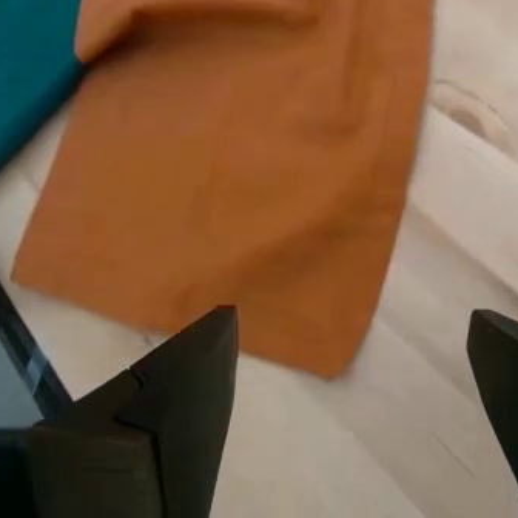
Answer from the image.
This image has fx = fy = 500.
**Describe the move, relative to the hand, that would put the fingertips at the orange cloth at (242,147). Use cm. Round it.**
left 4, up 1 and forward 18

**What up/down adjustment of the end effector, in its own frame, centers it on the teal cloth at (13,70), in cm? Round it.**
up 5

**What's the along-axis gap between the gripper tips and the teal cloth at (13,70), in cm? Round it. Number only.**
28

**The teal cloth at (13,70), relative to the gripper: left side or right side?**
left

